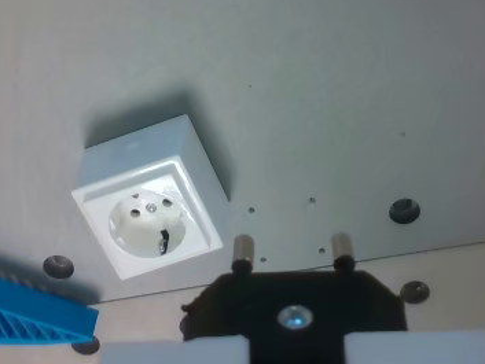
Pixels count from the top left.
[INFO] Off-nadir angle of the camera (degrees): 34°
